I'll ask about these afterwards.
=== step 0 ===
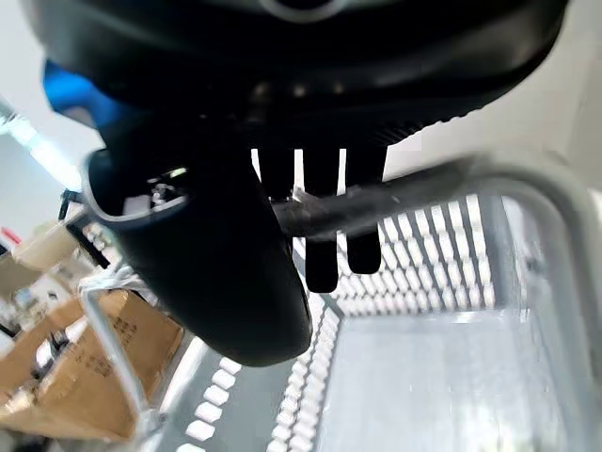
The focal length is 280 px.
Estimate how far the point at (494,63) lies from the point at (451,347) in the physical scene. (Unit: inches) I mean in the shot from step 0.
13.4 inches.
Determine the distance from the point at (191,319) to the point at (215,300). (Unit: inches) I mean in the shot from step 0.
0.3 inches.
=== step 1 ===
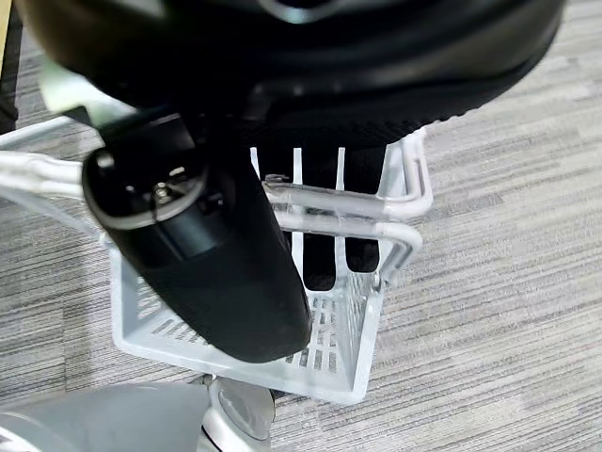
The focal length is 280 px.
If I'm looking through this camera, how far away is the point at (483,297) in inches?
24.3 inches.
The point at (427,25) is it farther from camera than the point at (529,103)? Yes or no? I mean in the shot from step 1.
No.
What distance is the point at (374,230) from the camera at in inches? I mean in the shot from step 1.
4.2 inches.
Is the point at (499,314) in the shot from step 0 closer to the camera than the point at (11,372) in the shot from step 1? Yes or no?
Yes.
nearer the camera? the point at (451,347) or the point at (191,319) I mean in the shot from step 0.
The point at (191,319).
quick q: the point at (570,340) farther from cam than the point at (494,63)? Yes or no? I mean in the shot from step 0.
Yes.
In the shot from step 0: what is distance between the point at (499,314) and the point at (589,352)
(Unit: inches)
8.3 inches.
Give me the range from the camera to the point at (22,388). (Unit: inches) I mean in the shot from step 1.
23.5 inches.
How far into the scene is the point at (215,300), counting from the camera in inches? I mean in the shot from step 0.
2.3 inches.
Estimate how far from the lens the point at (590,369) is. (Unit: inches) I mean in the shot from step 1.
22.0 inches.
